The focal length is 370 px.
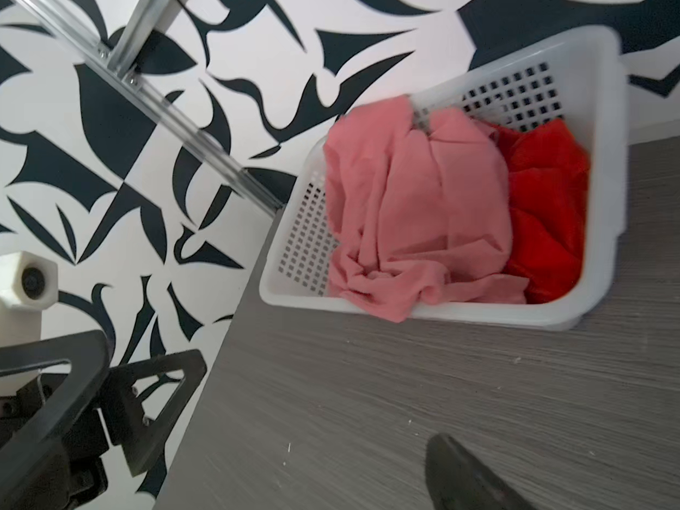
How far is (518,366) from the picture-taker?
1.229 feet

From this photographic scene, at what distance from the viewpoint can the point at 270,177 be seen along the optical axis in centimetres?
74.7

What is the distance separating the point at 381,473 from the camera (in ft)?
1.285

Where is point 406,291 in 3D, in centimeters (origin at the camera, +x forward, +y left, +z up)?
(31.5, -4.9, -2.7)

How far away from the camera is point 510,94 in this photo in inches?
16.86

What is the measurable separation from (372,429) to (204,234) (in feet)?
1.555

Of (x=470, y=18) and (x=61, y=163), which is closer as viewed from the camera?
(x=470, y=18)

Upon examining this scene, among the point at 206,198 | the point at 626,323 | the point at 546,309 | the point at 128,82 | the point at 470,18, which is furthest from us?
the point at 206,198

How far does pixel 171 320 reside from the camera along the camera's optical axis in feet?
2.143

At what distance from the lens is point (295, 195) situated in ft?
1.789

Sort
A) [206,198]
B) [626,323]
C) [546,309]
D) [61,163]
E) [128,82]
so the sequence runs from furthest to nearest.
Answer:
[206,198] > [128,82] > [61,163] > [626,323] > [546,309]

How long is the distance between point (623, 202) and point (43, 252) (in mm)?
678

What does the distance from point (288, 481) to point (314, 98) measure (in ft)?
1.558

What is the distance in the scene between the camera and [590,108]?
0.383 meters

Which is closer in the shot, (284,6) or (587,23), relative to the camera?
(587,23)

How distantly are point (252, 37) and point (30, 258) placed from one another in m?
0.392

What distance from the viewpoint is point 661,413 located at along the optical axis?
312mm

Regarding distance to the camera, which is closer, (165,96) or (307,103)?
(307,103)

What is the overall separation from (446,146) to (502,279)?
0.450 feet

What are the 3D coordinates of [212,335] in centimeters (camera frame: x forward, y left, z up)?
(71.9, 26.6, -15.5)

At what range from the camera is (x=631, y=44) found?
1.242 ft

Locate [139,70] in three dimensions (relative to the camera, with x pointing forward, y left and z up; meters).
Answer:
(0.570, 0.351, 0.305)

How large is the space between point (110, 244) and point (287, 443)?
0.421 m
